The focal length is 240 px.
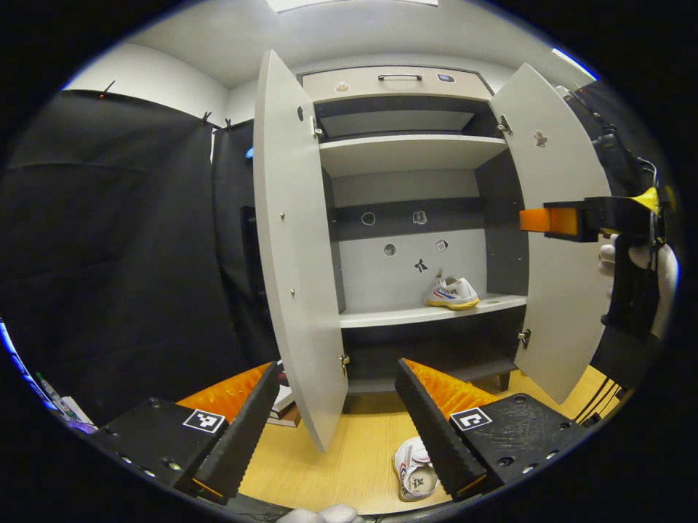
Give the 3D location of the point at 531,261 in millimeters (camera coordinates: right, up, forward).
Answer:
(431, 1, 424)

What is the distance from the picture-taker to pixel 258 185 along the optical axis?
0.221 meters

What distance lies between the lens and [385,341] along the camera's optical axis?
2.422 ft

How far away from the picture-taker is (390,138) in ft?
1.477

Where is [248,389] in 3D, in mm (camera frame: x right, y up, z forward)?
(-57, -83, 104)

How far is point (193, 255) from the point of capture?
0.867 m

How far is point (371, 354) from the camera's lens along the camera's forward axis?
65.6 centimetres

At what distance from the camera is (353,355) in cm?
66.4

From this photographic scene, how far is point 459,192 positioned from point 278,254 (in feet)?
2.167

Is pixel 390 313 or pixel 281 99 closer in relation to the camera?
pixel 281 99

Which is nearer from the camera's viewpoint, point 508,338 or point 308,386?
point 308,386

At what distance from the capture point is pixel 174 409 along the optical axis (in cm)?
5.9

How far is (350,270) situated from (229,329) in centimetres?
74.8

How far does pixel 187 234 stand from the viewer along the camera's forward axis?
844 mm

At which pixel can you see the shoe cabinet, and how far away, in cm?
(413, 218), 68.8 cm

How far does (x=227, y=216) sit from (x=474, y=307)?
1097 mm

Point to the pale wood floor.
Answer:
(351,450)

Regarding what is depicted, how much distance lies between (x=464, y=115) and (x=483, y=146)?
203 millimetres

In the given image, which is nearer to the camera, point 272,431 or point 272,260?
point 272,260
